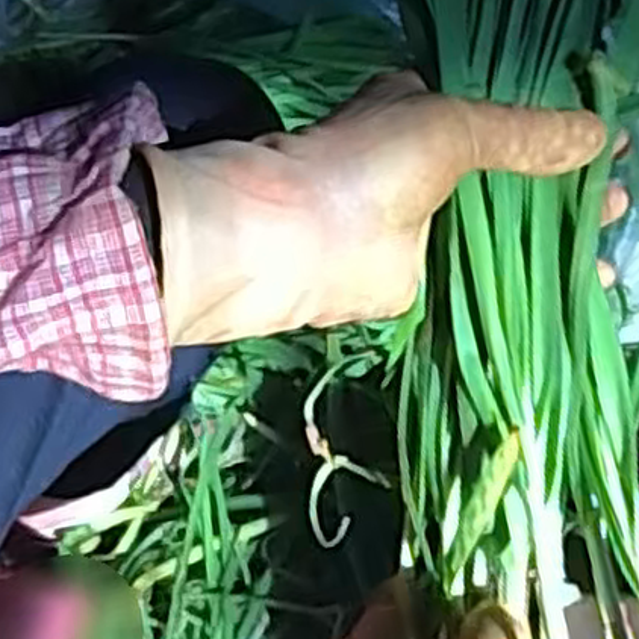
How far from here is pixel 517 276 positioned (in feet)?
1.17

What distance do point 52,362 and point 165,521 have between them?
1.273 feet

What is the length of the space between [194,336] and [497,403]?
0.10 meters

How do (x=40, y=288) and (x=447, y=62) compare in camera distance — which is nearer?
(x=40, y=288)

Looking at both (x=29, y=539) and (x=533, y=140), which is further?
(x=29, y=539)

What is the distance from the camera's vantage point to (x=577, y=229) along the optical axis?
1.176 feet

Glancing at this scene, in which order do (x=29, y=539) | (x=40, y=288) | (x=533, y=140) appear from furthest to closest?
(x=29, y=539) → (x=533, y=140) → (x=40, y=288)

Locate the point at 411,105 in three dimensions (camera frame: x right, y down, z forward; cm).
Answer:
(3.0, -7.0, 33.6)

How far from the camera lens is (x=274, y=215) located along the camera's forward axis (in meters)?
0.32

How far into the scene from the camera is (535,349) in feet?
1.15

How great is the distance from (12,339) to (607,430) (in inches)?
7.76

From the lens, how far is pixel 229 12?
2.546ft

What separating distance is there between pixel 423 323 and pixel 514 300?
1.32 inches

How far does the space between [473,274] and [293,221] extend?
7.0cm

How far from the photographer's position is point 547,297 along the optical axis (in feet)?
1.16

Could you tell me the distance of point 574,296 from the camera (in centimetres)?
35.9

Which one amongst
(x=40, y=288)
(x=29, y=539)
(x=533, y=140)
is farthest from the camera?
(x=29, y=539)

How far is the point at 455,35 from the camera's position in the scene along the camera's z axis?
366 millimetres

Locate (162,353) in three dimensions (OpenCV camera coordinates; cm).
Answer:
(-5.1, 1.1, 33.4)

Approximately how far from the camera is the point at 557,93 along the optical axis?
0.37 m

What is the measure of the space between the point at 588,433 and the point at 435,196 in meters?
0.10

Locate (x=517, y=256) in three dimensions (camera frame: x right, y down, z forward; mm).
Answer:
(67, -22, 358)
